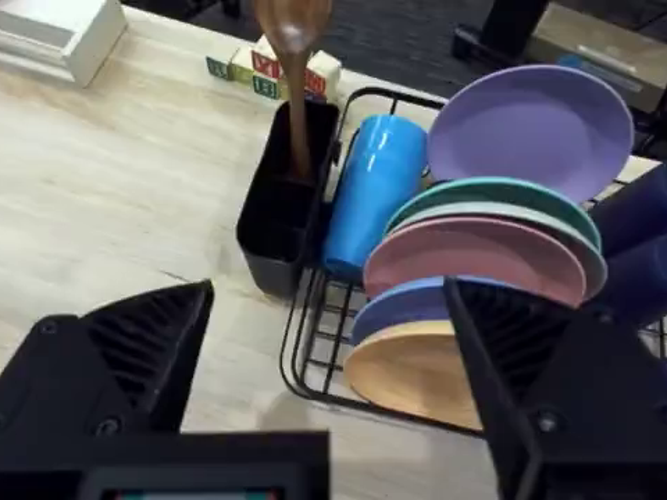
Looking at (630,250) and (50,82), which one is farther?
(50,82)

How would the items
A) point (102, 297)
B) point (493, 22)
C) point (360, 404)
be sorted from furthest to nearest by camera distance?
point (493, 22) → point (102, 297) → point (360, 404)

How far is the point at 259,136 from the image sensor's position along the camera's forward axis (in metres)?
0.574

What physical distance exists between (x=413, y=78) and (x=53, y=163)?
1.444 m

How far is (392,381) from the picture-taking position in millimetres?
440

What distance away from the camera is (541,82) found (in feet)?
1.410

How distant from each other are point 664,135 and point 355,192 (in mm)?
1166

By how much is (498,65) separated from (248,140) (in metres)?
1.470

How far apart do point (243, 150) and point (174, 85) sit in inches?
4.86

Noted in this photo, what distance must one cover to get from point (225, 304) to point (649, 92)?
175.7 centimetres

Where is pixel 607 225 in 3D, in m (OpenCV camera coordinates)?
(0.267, -0.024, 0.501)

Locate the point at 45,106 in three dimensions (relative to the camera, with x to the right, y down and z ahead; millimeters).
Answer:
(-327, -163, 566)

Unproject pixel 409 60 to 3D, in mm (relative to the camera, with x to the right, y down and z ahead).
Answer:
(266, -671, 1791)

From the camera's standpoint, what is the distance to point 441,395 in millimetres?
438

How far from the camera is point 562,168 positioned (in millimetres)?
494

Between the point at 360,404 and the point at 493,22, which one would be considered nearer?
the point at 360,404

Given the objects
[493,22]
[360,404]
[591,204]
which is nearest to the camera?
[360,404]

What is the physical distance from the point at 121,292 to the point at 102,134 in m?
0.191

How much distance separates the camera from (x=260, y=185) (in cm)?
42.2

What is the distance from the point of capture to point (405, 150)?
47.3 cm

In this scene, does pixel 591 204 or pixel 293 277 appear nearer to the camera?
pixel 293 277

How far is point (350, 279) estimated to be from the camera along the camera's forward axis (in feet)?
1.603

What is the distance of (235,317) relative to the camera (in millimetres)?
489
